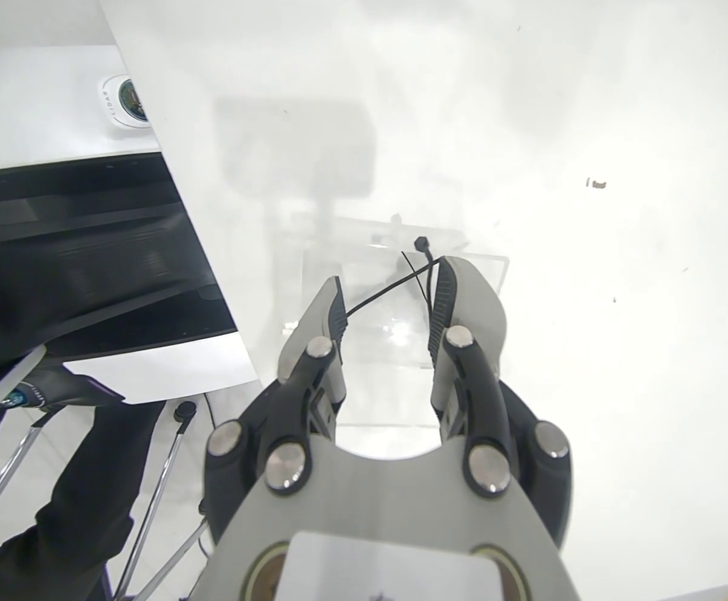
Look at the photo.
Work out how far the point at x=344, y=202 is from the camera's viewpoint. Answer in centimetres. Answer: 13.4 centimeters
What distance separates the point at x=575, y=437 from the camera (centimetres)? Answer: 20.7 centimeters
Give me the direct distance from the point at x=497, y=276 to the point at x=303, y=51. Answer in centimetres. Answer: 14.5 centimeters
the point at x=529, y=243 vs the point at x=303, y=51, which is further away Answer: the point at x=529, y=243
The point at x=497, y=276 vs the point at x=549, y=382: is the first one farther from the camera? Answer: no
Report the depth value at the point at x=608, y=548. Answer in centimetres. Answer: 27.3 centimeters
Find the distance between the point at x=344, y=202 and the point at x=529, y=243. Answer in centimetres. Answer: 10.6 centimeters
